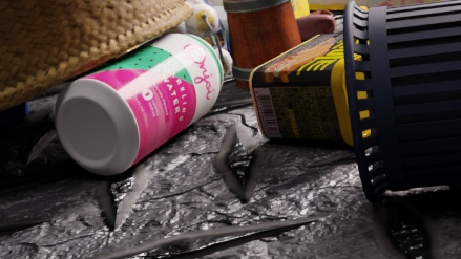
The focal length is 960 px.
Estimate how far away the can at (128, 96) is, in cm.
87.6
